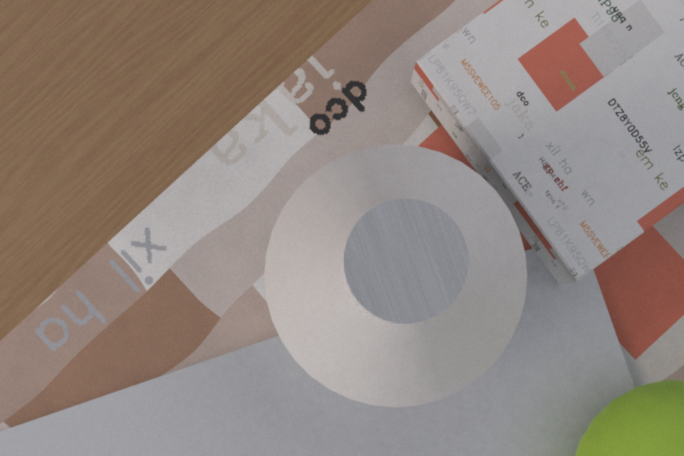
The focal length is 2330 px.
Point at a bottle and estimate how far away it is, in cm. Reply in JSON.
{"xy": [395, 276], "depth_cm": 55.8}
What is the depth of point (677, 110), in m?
0.80
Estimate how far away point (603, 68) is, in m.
0.80
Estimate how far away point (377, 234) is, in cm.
55.9
